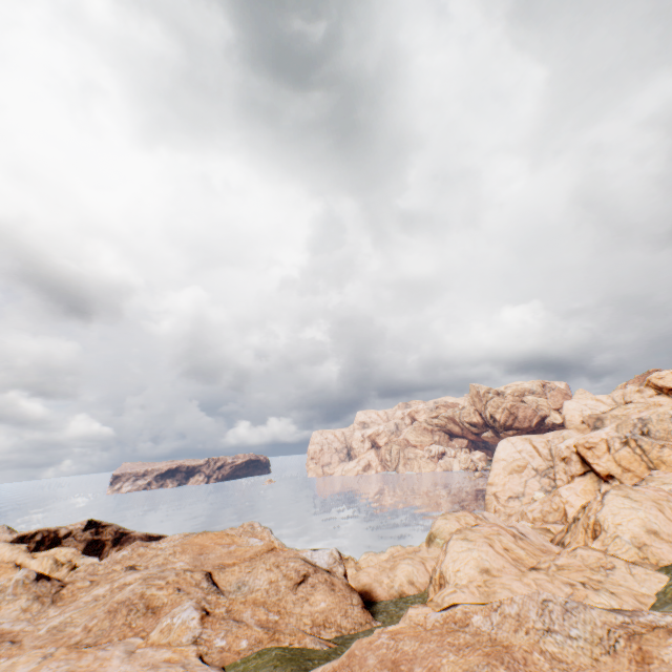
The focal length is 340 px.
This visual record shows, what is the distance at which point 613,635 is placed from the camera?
14.7 m

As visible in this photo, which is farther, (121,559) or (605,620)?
(121,559)

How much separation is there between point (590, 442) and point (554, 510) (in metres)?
15.7

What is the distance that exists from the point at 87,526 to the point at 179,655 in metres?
71.4

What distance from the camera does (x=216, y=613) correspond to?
25.2m

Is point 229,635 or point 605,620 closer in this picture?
point 605,620

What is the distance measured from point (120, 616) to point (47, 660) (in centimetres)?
506

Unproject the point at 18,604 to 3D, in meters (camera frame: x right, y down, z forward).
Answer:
(-29.63, 25.03, 31.34)

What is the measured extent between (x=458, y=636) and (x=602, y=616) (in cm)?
666

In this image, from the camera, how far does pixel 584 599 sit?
20.7 metres

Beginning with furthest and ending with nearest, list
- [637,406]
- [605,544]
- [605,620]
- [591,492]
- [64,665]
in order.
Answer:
[637,406], [591,492], [605,544], [64,665], [605,620]

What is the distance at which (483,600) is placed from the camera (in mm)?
21984

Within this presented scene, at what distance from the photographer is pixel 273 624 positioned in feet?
80.3

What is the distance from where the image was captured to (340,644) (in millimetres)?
23562

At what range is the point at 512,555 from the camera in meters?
29.4

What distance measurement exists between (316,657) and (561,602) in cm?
1415

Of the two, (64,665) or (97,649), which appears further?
(97,649)

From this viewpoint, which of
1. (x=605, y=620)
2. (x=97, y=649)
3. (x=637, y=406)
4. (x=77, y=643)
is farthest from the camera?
(x=637, y=406)

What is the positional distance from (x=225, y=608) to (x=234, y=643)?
4.11m

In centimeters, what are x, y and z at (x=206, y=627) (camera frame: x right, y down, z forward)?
(-899, 2019, 2328)

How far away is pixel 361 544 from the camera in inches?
2921

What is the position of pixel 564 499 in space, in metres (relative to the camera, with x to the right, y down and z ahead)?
(45.96, 32.86, 67.62)

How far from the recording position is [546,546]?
34.0 meters
